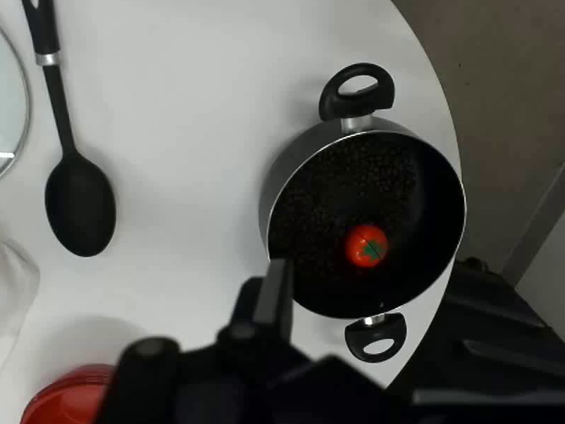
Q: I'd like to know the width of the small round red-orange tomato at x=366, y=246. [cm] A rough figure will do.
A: about 6 cm
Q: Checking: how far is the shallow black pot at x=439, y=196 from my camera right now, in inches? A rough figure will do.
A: about 28 in
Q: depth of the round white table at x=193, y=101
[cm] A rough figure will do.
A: about 59 cm
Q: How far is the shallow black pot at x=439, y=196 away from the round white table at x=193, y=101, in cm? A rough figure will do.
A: about 34 cm
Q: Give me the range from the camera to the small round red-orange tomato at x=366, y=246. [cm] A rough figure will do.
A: about 69 cm
